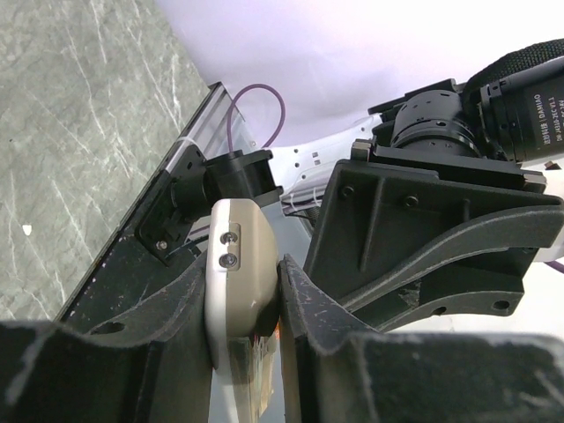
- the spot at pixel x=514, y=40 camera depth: 24.1 in
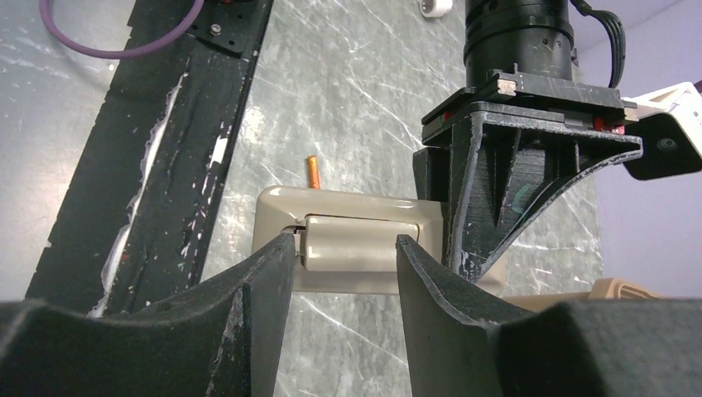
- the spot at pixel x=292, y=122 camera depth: 17.2 in
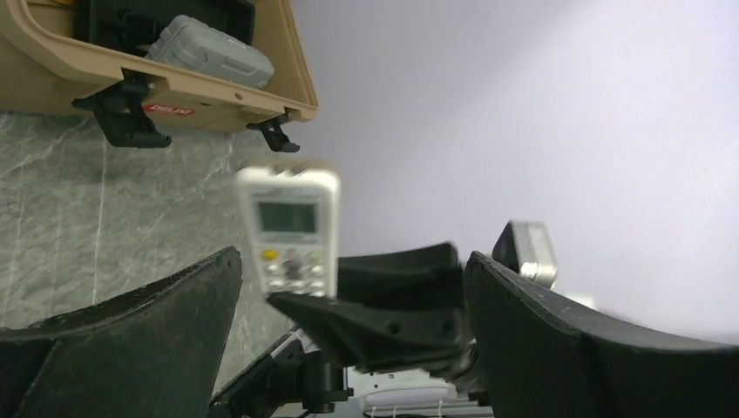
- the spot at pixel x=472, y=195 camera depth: 29.9 in
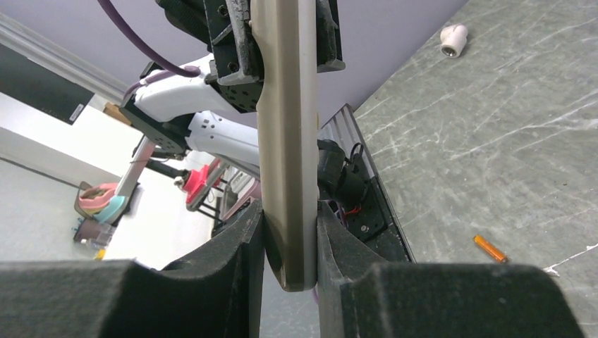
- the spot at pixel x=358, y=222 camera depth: 21.3 in
